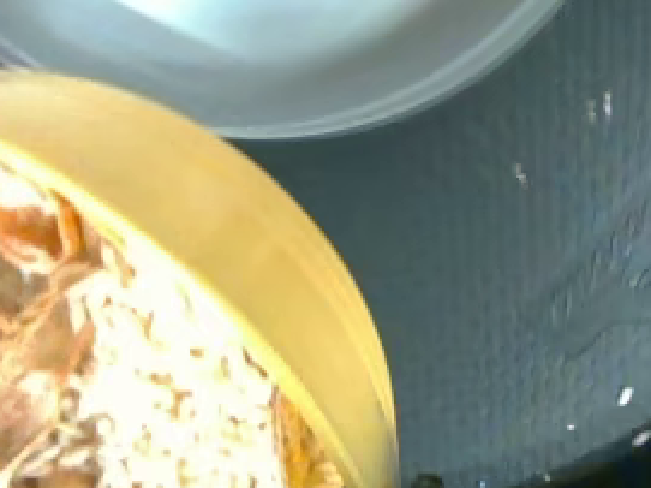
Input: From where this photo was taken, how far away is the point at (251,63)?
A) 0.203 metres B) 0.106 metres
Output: A) 0.203 metres
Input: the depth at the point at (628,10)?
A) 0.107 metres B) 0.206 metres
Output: B) 0.206 metres
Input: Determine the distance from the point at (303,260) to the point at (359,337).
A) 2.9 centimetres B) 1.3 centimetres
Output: B) 1.3 centimetres
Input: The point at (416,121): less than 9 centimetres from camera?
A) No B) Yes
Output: A) No
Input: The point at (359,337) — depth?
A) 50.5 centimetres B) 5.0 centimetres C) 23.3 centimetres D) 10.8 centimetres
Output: D) 10.8 centimetres
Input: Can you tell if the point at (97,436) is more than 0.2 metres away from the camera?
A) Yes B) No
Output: B) No
